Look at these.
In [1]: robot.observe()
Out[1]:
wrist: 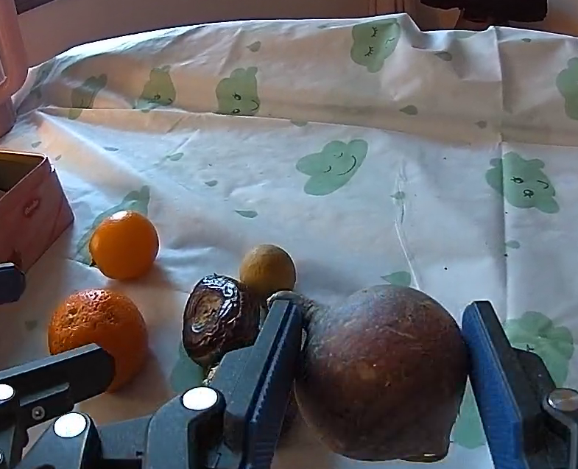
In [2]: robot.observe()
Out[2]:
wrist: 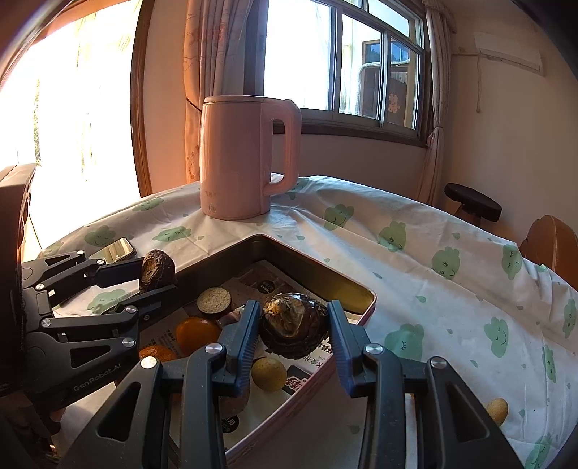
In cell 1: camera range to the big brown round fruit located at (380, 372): 9.6 cm
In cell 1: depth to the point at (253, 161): 31.7 cm
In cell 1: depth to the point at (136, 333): 18.1 cm
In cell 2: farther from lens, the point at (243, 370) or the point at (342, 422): the point at (342, 422)
